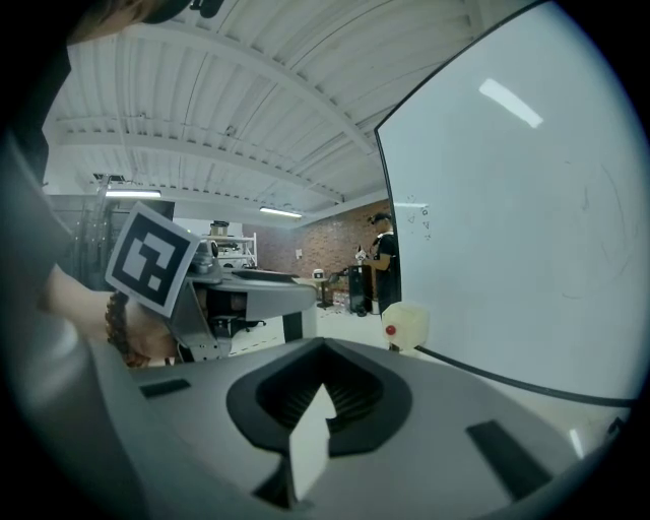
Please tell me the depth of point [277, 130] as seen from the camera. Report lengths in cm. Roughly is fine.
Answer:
168 cm
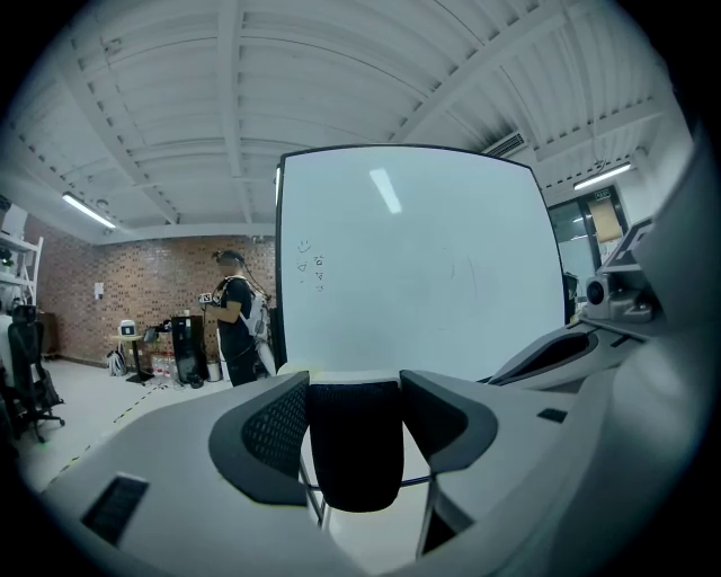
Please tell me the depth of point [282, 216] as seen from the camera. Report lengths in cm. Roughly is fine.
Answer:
50 cm
